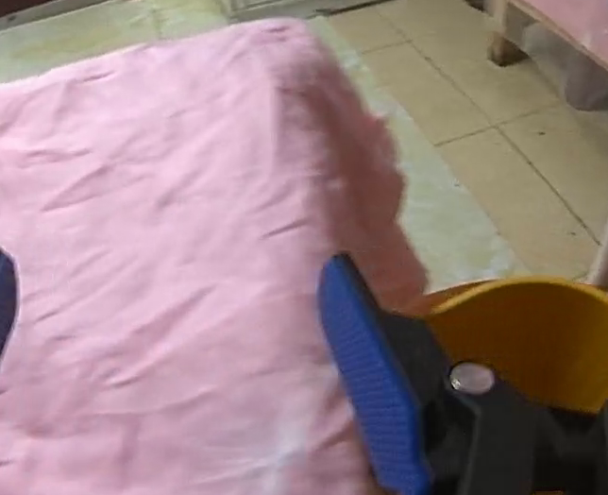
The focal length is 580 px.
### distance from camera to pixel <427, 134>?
145.4 centimeters.

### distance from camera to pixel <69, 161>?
26.8 centimeters.

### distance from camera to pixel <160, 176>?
25.1 centimeters.

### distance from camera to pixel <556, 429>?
8.0 centimeters.

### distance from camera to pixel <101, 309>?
20.6 centimeters.

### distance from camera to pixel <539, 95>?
151.8 centimeters.

